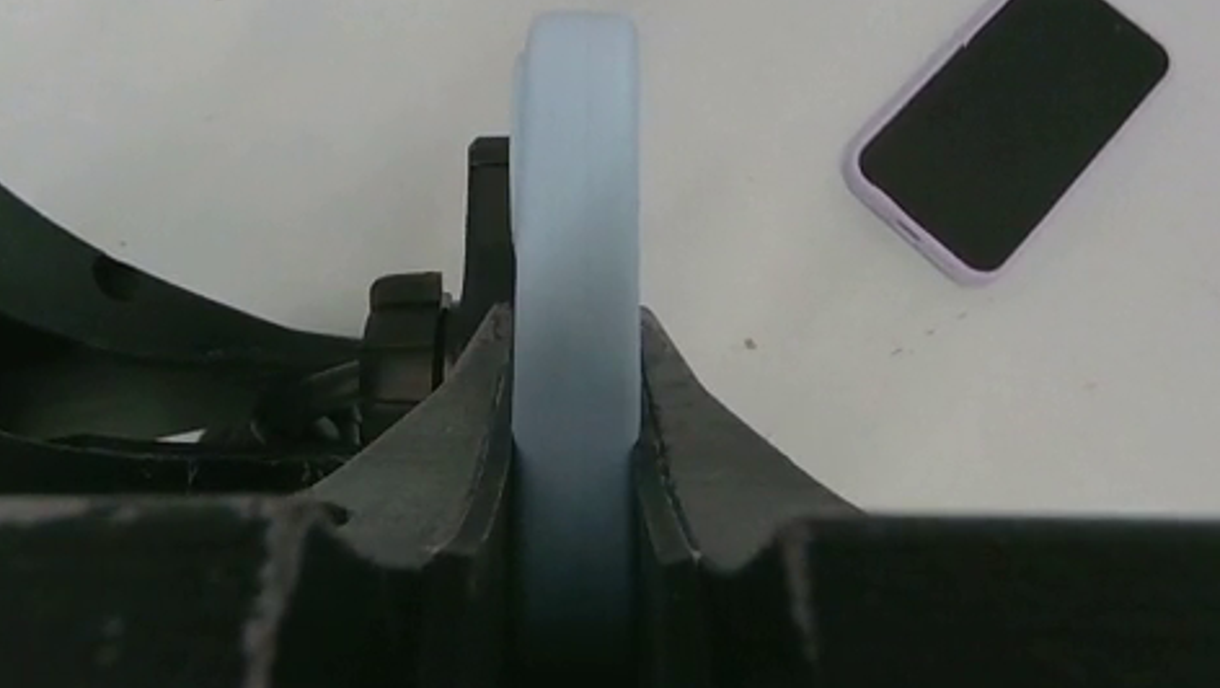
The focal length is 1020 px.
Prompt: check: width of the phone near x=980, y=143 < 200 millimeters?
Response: yes

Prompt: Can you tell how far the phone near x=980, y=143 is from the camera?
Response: 406 millimeters

